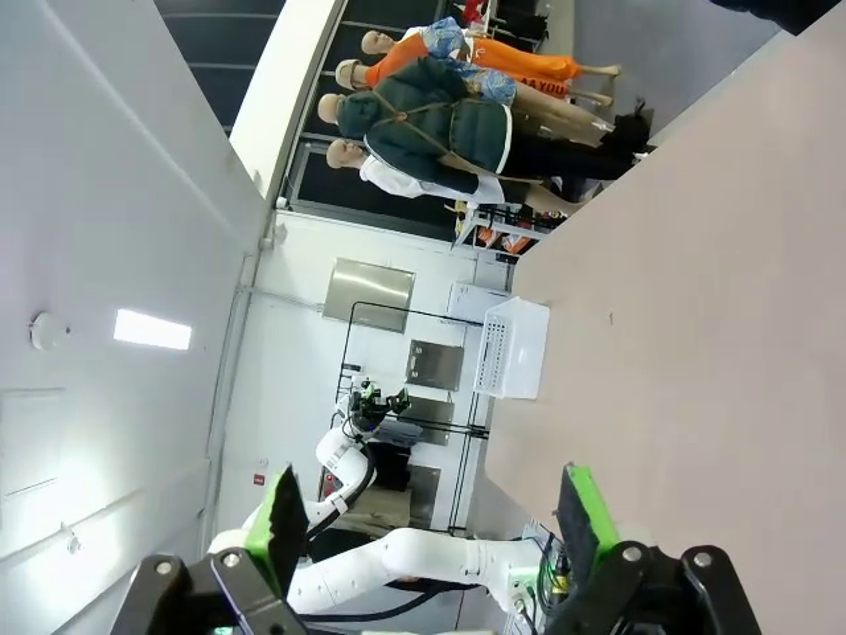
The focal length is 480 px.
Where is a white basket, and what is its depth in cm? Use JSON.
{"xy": [512, 347], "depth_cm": 93.9}
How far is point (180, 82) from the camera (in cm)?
207.4
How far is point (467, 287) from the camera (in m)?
4.249
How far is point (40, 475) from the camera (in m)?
1.519
